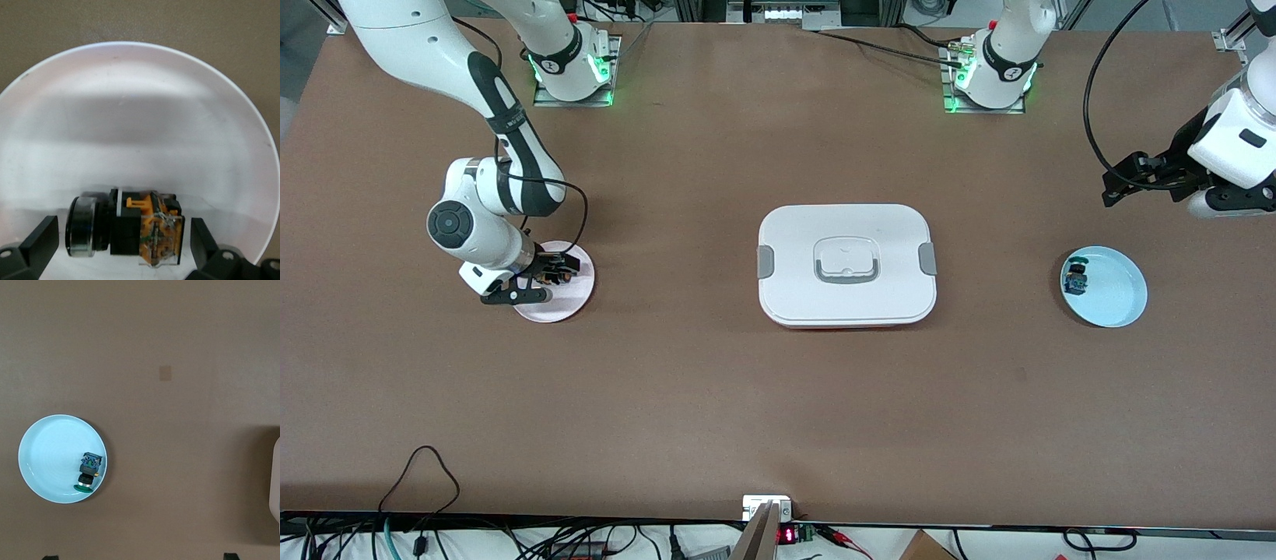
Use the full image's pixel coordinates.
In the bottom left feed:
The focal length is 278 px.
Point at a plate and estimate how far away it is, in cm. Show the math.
Location: (47, 451)
Edges: (62, 414), (62, 503)
Size in the image = 503 - 414 = 89 px
Physical size: about 18.5 cm
Depth = focal length * physical size / size in the image = 278 * 18.5 / 89 = 57.8 cm
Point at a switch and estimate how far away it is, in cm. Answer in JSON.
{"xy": [88, 471], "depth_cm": 55.6}
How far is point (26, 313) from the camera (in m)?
0.55
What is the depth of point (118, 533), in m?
0.60
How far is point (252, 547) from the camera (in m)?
0.60
